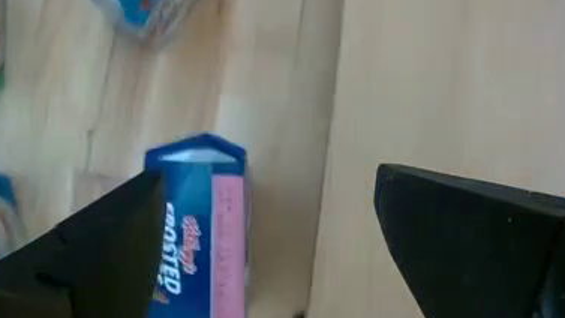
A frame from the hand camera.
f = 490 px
How do I get my jaws over to the blue cereal box at (200, 243)? Need all three directions. (Unit: inches) No need to be exact.
1 inch to the left, 2 inches down and 2 inches forward

